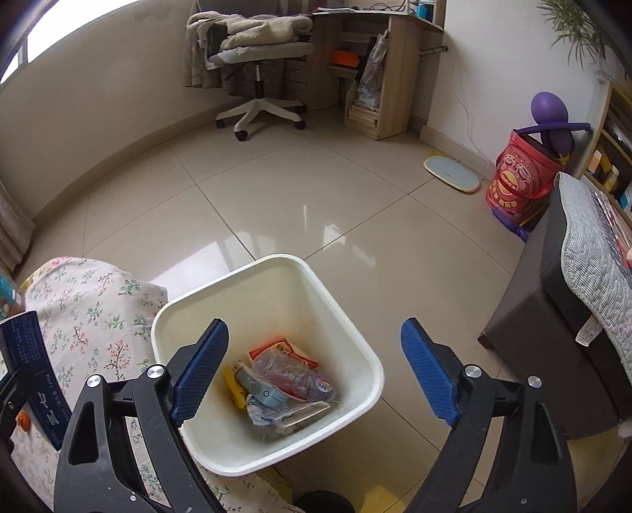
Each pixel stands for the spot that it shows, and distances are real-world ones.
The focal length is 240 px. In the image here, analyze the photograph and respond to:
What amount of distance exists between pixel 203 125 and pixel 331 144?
94.9 centimetres

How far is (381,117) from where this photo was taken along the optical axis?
1.05 meters

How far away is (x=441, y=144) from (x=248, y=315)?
1.31 meters

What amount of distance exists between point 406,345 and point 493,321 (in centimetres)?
51.7

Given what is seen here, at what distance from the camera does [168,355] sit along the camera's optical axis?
0.24 metres

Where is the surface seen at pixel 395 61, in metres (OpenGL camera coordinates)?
(0.374, 0.925, -0.823)

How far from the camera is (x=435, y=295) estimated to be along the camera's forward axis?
589 millimetres

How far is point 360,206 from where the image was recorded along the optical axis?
0.80 m

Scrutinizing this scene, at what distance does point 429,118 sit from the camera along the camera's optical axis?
1084mm

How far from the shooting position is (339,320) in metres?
0.27

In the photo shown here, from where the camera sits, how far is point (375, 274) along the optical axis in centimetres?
63.1

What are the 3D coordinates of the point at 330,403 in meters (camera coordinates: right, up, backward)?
(0.028, -0.275, -0.400)

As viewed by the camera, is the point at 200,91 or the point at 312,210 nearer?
the point at 312,210

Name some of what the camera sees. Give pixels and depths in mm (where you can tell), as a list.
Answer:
- grey cushion (592, 270)
- red bucket (521, 178)
- white bin (356, 336): 250 mm

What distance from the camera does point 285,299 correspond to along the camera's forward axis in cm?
36.0

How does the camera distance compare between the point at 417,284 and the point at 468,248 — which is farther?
the point at 468,248

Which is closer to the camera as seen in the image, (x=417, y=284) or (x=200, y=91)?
(x=417, y=284)

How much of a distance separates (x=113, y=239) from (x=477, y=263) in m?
1.32
